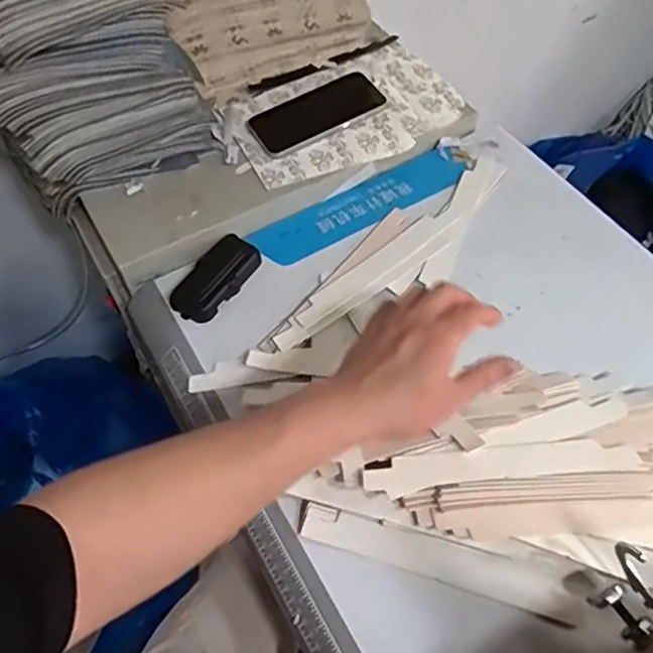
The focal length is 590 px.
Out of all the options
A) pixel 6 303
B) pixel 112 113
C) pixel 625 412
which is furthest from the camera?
pixel 6 303

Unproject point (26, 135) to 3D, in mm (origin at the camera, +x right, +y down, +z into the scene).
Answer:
(-296, -189, 583)

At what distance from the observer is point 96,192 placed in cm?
66.5

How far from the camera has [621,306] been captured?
0.621 meters

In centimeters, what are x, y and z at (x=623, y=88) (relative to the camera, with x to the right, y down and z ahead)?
(81.1, -65.1, 161.4)

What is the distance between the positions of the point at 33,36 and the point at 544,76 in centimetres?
122.8

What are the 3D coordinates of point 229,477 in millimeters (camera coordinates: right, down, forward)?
(-64, 99, 388)

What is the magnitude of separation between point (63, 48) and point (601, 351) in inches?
23.14

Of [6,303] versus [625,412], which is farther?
[6,303]

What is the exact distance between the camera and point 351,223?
0.688 m

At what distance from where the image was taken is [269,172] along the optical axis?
2.231ft

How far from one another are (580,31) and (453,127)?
0.863m

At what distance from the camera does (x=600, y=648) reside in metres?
0.440

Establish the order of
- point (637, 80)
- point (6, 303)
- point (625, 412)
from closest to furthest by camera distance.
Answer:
point (625, 412)
point (6, 303)
point (637, 80)

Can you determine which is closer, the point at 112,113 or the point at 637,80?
the point at 112,113

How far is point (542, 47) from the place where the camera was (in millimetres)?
1286

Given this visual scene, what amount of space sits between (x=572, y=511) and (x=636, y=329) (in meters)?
0.228

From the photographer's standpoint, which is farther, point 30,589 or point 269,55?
point 269,55

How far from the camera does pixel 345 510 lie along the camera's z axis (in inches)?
19.64

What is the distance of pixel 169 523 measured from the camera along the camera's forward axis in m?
0.372

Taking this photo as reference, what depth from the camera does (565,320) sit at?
2.001 feet

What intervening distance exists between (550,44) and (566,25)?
1.83 inches

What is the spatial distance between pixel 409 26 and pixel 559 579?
0.987m
